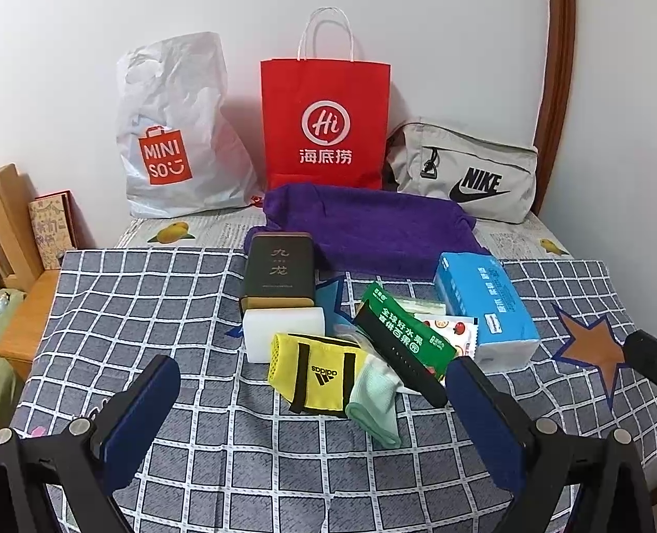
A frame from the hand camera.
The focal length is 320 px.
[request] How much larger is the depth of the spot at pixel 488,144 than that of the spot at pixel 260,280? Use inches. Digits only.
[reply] 9.2
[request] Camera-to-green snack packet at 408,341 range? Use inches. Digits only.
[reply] 11.4
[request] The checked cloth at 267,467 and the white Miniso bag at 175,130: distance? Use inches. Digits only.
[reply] 18.5
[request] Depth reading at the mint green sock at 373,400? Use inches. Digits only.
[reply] 10.3
